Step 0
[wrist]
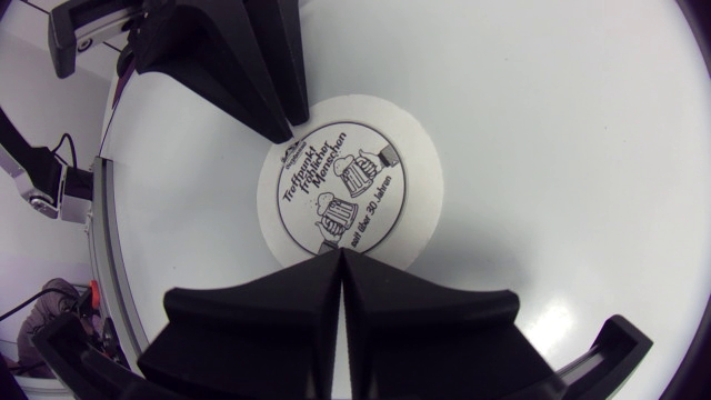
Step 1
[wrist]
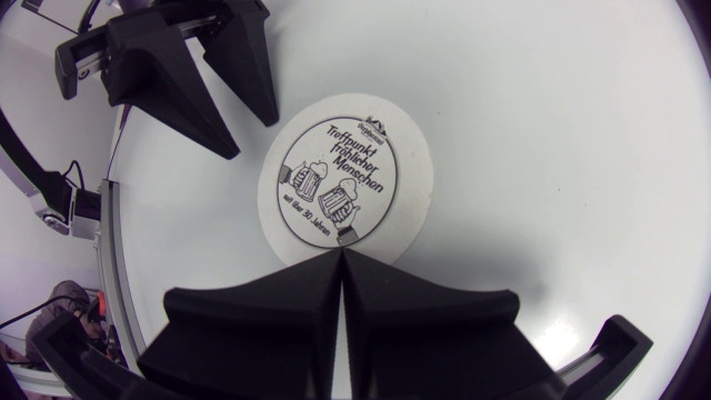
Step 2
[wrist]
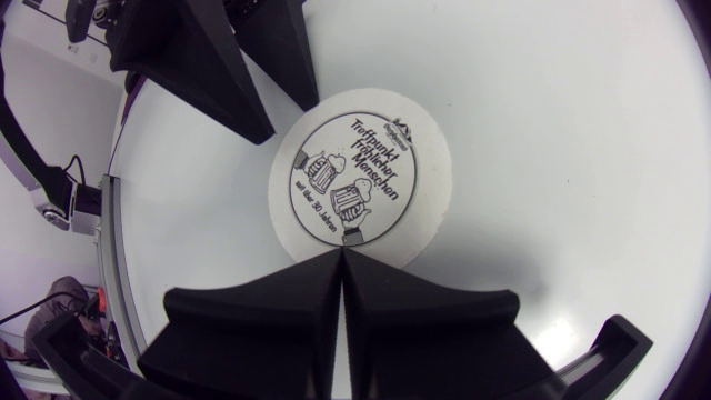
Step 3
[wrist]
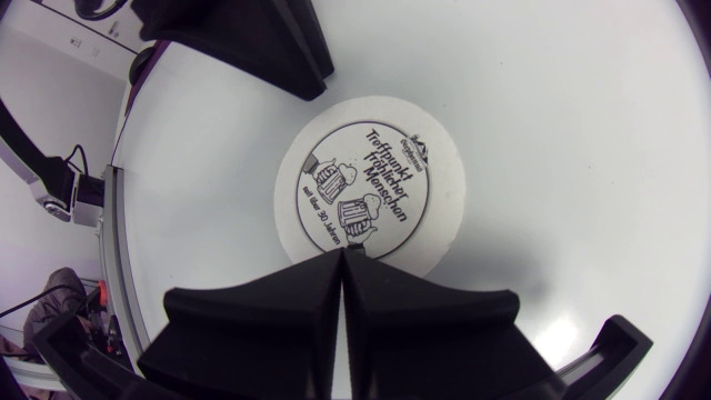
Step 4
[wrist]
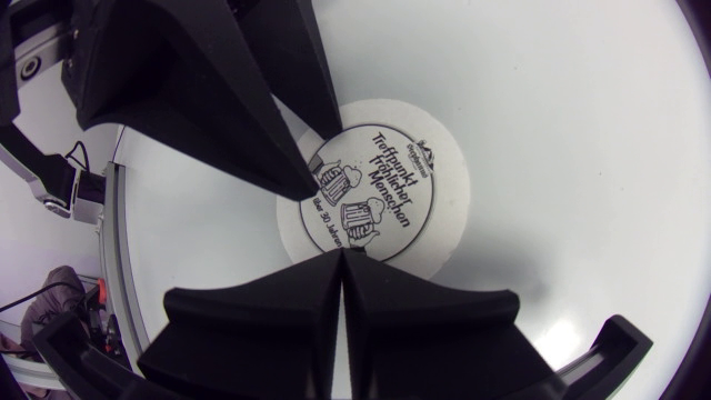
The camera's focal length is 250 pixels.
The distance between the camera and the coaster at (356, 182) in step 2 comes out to 0.121 meters.
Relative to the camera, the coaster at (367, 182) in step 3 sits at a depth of 0.119 meters.
